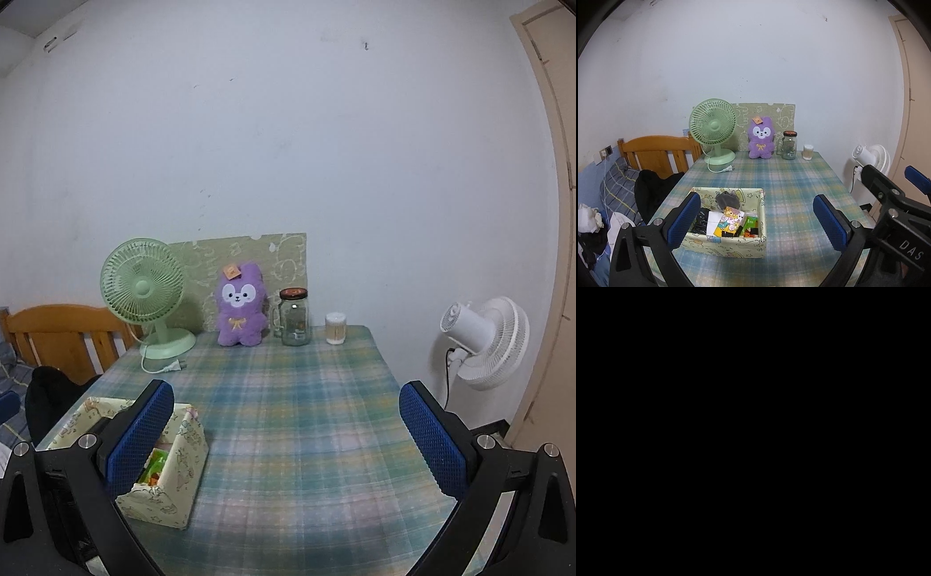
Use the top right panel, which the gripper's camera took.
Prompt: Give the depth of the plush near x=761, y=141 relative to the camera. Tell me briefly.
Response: Looks like 69.2 cm.

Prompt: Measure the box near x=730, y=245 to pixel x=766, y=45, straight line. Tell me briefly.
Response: About 85.3 cm apart.

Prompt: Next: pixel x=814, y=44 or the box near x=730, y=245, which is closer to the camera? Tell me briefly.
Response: Should be the box near x=730, y=245.

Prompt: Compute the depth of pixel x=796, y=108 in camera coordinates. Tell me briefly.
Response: Maybe 71.3 cm.

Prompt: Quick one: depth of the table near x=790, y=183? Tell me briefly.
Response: Approximately 51.8 cm.

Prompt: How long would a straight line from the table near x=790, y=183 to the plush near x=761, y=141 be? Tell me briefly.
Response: My estimate is 27.2 cm.

